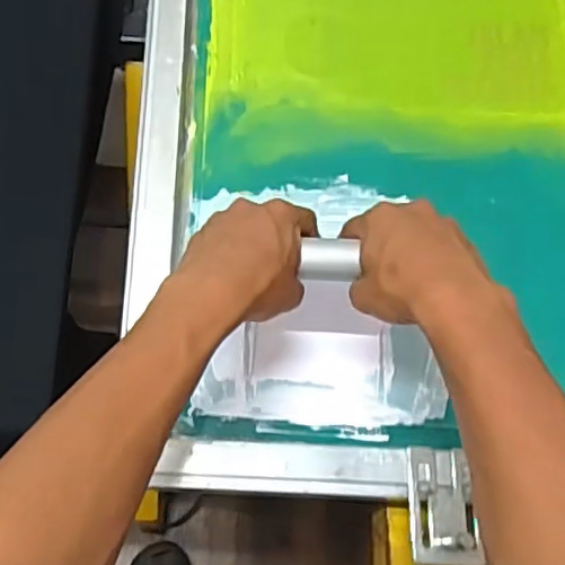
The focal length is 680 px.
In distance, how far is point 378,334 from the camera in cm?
55.8

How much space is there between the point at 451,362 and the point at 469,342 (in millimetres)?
14

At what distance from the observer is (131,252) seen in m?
0.541

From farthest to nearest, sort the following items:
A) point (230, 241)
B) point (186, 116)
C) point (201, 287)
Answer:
1. point (186, 116)
2. point (230, 241)
3. point (201, 287)

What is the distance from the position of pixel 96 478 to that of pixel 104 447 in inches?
0.61

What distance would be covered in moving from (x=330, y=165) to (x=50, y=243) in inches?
11.15

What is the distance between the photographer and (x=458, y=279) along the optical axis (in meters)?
0.390

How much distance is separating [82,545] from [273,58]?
1.700 ft

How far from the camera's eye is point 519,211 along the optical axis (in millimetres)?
627

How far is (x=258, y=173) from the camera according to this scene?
610 millimetres

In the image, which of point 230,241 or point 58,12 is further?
point 58,12

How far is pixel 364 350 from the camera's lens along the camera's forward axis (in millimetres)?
555

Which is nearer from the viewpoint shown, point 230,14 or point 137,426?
point 137,426

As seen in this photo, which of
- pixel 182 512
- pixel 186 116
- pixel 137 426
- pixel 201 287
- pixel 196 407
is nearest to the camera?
pixel 137 426

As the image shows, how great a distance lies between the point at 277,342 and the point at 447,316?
195mm

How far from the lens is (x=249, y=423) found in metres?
0.524

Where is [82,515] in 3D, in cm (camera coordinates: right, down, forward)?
(-8.1, 9.4, 26.0)

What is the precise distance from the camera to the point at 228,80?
0.650m

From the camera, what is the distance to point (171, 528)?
1261 mm

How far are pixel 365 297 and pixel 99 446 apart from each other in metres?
0.213

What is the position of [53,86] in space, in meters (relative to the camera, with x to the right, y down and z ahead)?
(-0.220, -0.186, 0.640)

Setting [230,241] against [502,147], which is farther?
[502,147]

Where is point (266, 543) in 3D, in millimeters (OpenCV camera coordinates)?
(-34, 506, 1293)
